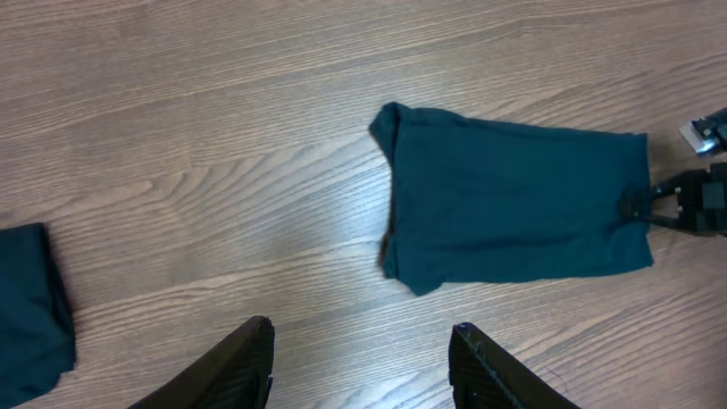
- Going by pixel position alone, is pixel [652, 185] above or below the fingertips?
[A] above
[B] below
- A
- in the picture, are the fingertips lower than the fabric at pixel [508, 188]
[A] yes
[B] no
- A
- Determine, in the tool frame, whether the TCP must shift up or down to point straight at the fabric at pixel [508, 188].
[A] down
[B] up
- A
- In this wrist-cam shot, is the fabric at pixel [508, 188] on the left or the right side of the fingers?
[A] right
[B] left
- A
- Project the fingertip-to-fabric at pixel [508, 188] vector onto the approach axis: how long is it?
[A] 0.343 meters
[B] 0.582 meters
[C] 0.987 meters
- A
